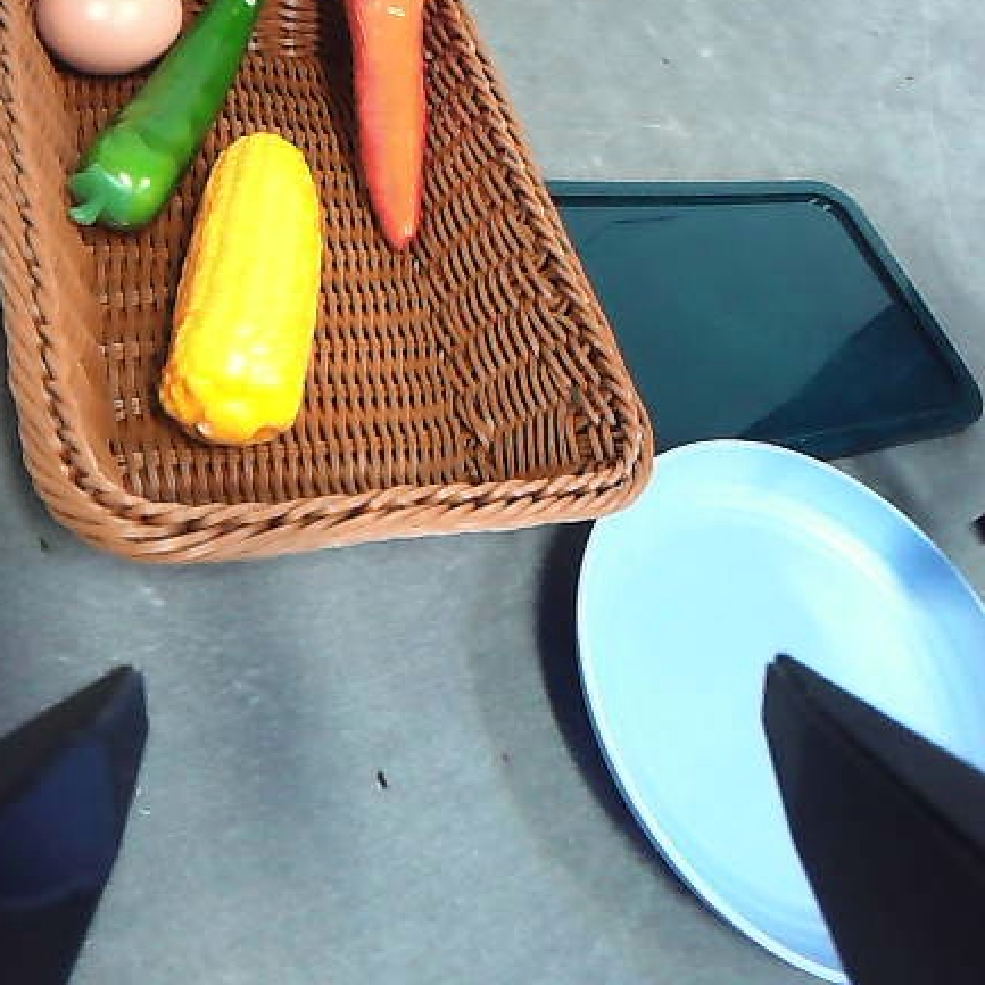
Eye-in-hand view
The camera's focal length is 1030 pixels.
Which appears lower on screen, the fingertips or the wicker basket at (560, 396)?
The fingertips are lower in the photo.
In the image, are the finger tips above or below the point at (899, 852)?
The finger tips appear above the point at (899, 852) in the image.
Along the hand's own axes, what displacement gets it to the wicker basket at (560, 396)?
Shift 3.6 centimetres to the right, 4.5 centimetres down and 24.9 centimetres forward.
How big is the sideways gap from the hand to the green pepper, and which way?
Something like 10.7 centimetres to the left.
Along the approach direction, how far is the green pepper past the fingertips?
30.0 centimetres.
